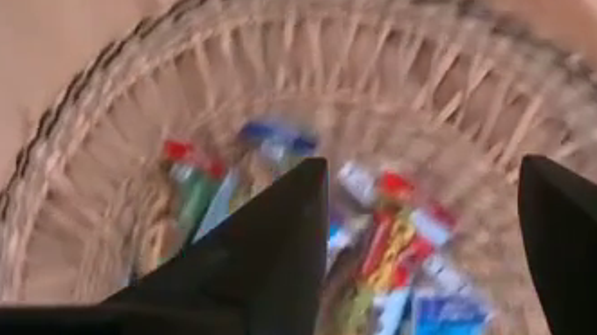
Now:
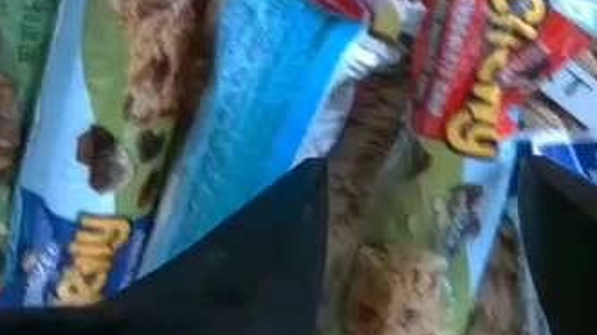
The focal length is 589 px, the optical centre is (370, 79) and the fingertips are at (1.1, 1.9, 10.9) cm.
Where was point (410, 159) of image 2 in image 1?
[352, 291]
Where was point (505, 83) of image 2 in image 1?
[400, 260]
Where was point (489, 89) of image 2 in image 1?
[387, 263]
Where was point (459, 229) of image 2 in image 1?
[371, 327]
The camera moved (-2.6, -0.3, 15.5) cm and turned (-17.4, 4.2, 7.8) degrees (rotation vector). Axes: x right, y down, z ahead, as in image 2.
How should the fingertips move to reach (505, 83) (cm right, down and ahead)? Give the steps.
Same point in image 1: (400, 260)
Lens distortion: small
With the camera's turn undone = (400, 260) rotated by (17.4, -4.2, -7.8) degrees = (368, 73)
Parallax in x = 368 − 505 = -137 px
Pixels from centre = 368 − 370 = -2 px
Depth = (focal length × move right − pixels from centre × move ahead) ÷ parallax = (589 × (-2.6) − (-2) × 15.5) ÷ (-137) = (-1531.4 − (-31)) ÷ (-137) = -1500.4 ÷ (-137) = 11.0 cm
Right of the camera = (x − centre x) × depth ÷ focal length = (505 − 370) × 11.0 ÷ 589 = 2.5 cm
Down from the camera = (y − centre y) × depth ÷ focal length = (83 − 79) × 11.0 ÷ 589 = 0.1 cm
From the fingertips = (right, down, depth) − fingertips = (2.5, 0.1, 11.0) − (1.1, 1.9, 10.9) = (1.4, -1.8, 0.1) cm
Is that point where the fingertips would close? maybe
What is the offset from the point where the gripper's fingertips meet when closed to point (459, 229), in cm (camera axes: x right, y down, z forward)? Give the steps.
Same point in image 1: (371, 327)
Lens distortion: small
With the camera's turn undone = (371, 327) rotated by (17.4, -4.2, -7.8) degrees = (349, 136)
Parallax in x = 349 − 459 = -110 px
Pixels from centre = 349 − 370 = -21 px
Depth = (focal length × move right − pixels from centre × move ahead) ÷ parallax = (589 × (-2.6) − (-21) × 15.5) ÷ (-110) = (-1531.4 − (-325.5)) ÷ (-110) = -1205.9 ÷ (-110) = 11.0 cm
Right of the camera = (x − centre x) × depth ÷ focal length = (459 − 370) × 11.0 ÷ 589 = 1.7 cm
Down from the camera = (y − centre y) × depth ÷ focal length = (229 − 79) × 11.0 ÷ 589 = 2.8 cm
From the fingertips = (right, down, depth) − fingertips = (1.7, 2.8, 11.0) − (1.1, 1.9, 10.9) = (0.6, 0.9, 0.1) cm
Is that point where the fingertips would close? yes
